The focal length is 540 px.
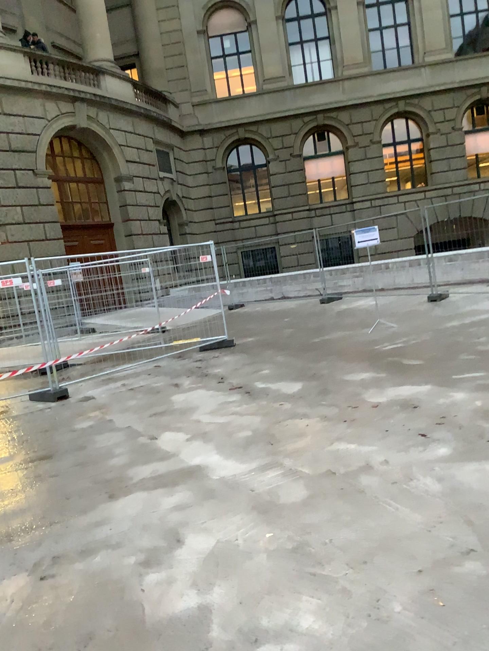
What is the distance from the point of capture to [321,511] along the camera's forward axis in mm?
2996

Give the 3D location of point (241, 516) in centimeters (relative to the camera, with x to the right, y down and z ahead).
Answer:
(-1, 113, 308)

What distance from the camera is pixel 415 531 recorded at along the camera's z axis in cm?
262

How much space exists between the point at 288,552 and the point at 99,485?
5.84 feet

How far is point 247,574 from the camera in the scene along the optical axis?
2480 mm

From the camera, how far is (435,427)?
4.00 metres

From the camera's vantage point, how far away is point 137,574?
2.61 metres

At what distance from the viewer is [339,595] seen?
2225 mm

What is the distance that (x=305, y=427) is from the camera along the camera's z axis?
4.53 m

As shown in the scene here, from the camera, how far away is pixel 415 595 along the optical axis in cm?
215

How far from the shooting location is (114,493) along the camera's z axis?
3699 mm

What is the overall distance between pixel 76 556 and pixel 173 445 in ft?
5.67

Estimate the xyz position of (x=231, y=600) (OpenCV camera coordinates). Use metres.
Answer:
(-0.05, 1.20, 2.31)

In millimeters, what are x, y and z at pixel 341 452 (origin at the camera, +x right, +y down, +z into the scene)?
(693, 952, 3828)
